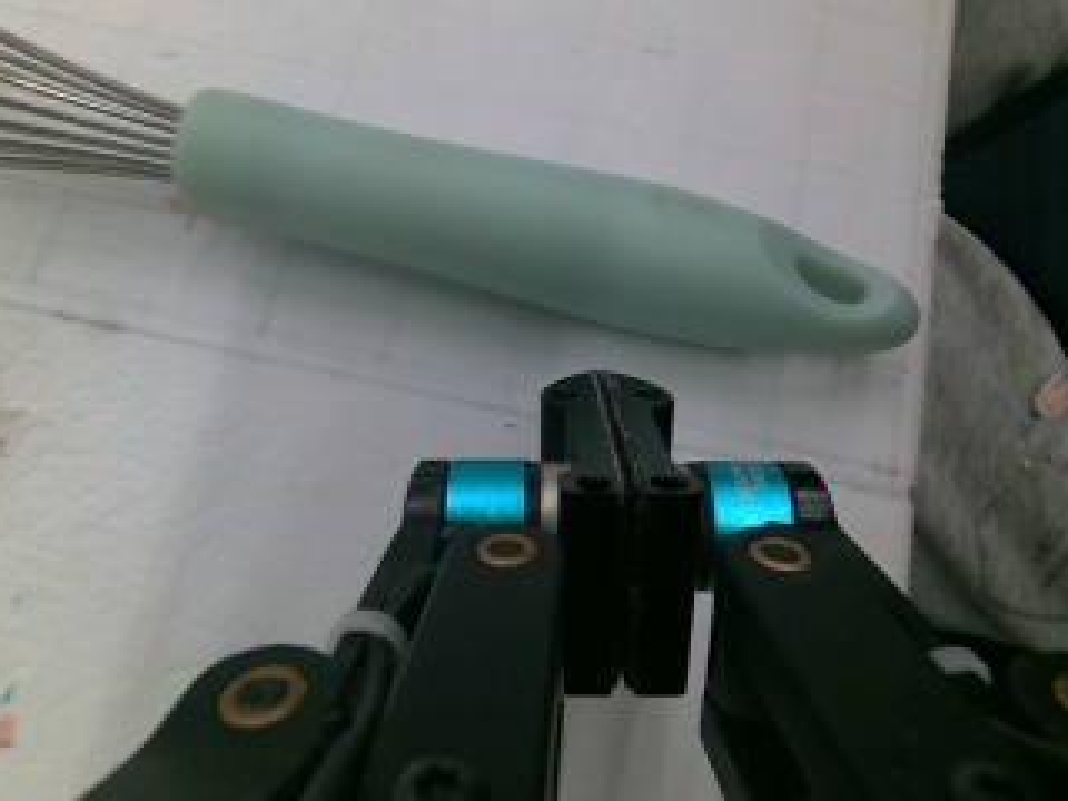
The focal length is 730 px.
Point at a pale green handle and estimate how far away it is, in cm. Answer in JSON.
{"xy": [652, 258], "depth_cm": 11.9}
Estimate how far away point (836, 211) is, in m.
0.143
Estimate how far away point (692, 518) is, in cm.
7.5
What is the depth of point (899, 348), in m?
0.136
